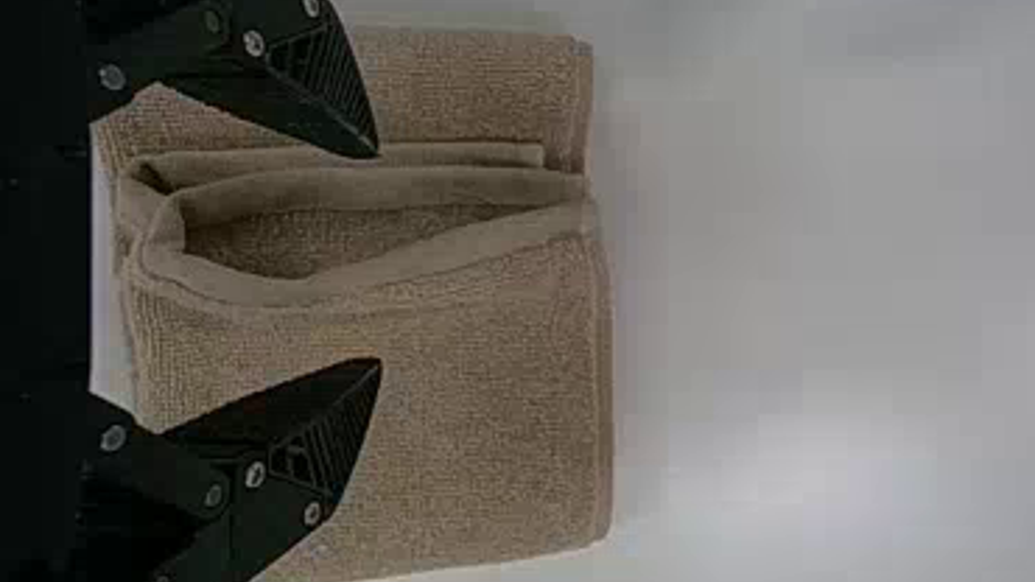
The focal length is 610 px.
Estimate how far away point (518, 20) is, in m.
0.259
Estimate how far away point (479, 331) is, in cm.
24.5
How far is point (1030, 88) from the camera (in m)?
0.321
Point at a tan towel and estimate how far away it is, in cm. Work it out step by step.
Pixel: (303, 264)
Opposite edges: (137, 378), (609, 348)
Apparent span = √((609 - 137)² + (378 - 348)²) = 473 px
Real span ≈ 17.5 cm
Distance = focal length × real span / apparent span = 610 × 17.5 / 473 = 22.6 cm
